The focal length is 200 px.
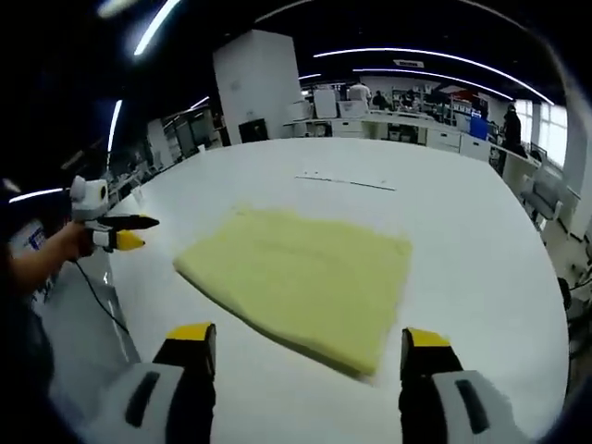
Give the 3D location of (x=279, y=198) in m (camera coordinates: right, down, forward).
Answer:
(-0.060, -0.094, 0.466)

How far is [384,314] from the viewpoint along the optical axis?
0.643ft

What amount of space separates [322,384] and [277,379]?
0.046 m

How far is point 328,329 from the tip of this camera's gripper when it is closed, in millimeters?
83

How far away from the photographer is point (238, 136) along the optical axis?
280.6 cm

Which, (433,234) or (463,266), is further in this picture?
(433,234)

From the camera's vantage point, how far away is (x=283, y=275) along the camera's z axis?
0.267 metres

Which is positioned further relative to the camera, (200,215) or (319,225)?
(200,215)

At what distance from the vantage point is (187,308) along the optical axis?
0.793ft

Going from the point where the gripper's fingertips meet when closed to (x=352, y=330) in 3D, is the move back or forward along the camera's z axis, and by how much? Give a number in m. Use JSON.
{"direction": "forward", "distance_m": 0.062}

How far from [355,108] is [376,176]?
2000mm

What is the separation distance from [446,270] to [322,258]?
186mm

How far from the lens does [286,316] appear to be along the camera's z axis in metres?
0.217

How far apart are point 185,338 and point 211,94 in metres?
4.051

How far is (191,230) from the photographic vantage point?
0.416 m

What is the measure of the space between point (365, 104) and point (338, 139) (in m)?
1.612

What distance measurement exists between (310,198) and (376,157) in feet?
1.158

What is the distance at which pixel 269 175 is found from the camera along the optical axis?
1.994 feet

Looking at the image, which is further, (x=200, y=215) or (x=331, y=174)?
(x=331, y=174)

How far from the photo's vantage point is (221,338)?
0.663ft

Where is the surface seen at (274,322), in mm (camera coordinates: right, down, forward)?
(-35, 101, 213)

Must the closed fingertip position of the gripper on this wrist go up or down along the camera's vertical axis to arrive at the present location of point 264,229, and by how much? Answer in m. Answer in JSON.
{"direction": "up", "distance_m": 0.068}

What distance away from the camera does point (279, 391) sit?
14.7 cm

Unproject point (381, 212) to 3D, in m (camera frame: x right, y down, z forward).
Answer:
(0.152, -0.048, 0.362)

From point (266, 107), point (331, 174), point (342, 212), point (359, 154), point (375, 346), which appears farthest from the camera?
point (266, 107)

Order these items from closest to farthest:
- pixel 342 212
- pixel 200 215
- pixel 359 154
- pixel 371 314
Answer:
pixel 371 314, pixel 342 212, pixel 200 215, pixel 359 154

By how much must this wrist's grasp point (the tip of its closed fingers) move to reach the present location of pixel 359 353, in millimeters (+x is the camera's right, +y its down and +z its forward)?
(45, 63, 40)
